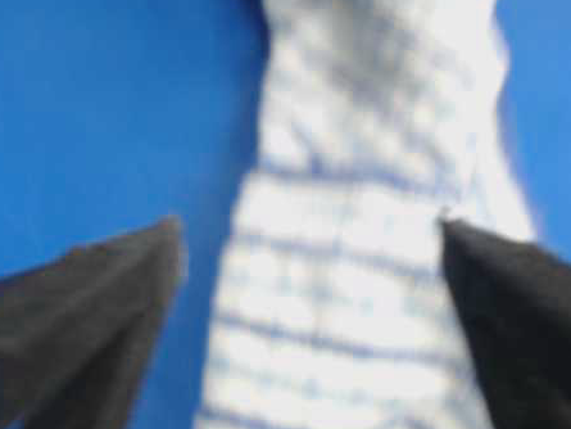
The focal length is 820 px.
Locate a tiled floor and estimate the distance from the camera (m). The camera can't see the tiled floor from here.
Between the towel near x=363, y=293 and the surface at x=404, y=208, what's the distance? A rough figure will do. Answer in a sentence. A straight line from the towel near x=363, y=293 to the surface at x=404, y=208 would be 0.03 meters long.
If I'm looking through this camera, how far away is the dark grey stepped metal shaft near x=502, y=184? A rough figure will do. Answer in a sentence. I don't see the dark grey stepped metal shaft anywhere in the frame.
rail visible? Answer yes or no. no
